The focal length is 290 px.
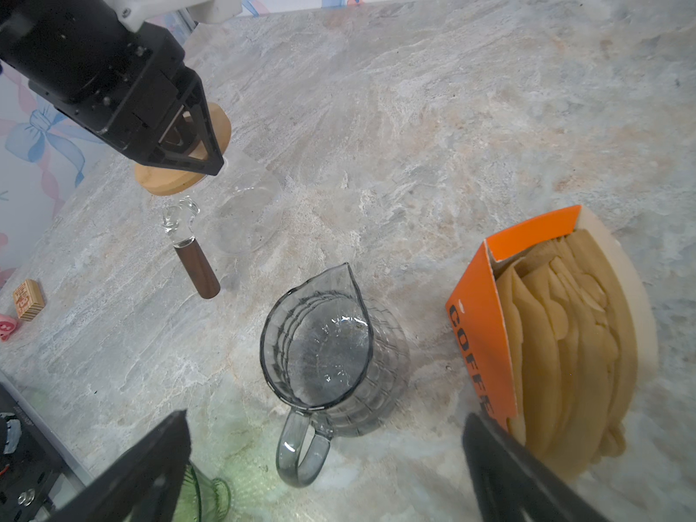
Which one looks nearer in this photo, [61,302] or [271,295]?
[271,295]

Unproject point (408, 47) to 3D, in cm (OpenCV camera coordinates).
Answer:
(8.4, -28.5, 42.5)

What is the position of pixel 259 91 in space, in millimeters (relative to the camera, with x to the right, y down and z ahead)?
(-151, -265, 478)

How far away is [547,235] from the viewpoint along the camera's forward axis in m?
0.167

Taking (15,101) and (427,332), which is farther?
(15,101)

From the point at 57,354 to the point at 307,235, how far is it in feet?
1.198

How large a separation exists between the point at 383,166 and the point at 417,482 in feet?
0.949

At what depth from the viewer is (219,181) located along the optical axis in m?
0.414

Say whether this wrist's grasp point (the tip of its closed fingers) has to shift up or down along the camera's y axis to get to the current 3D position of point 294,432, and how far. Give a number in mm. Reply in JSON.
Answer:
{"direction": "down", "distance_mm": 47}

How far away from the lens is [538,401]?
168mm

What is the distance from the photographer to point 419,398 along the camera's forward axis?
0.246m

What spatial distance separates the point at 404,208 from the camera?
1.053 ft

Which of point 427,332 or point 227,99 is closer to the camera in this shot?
point 427,332

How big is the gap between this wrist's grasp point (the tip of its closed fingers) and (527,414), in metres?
0.136

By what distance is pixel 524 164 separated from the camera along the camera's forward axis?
308mm

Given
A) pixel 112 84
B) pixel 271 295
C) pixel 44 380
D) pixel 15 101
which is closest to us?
pixel 112 84

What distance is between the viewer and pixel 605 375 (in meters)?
0.165

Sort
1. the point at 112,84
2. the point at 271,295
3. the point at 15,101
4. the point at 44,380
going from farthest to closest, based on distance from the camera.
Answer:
the point at 15,101, the point at 44,380, the point at 271,295, the point at 112,84

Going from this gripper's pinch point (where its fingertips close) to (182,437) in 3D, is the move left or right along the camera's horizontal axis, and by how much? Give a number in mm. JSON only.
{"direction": "left", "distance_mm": 41}

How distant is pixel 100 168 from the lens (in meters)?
0.510

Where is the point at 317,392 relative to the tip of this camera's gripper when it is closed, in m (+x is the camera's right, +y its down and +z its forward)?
(-0.021, 0.061, 0.169)

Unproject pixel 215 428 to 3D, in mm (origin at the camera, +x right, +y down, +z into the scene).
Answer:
(-128, 151, 273)

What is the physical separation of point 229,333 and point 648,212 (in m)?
0.398

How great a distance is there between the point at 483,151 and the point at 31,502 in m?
0.582

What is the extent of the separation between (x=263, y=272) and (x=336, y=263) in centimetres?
8.8

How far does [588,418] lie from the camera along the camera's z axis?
0.171 m

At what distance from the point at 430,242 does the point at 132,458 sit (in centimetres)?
27.4
